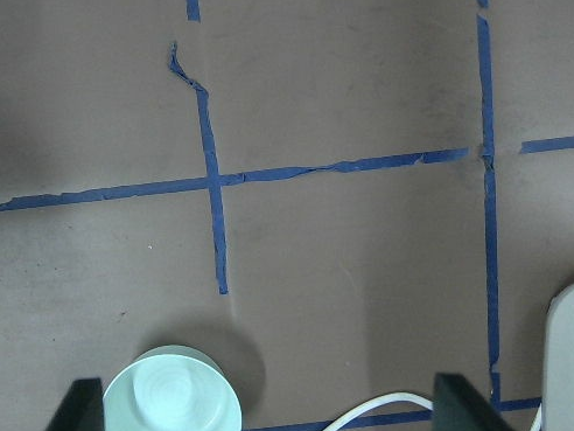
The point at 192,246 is 0 mm above the table.
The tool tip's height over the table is 312 mm.
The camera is 460 mm above the table.
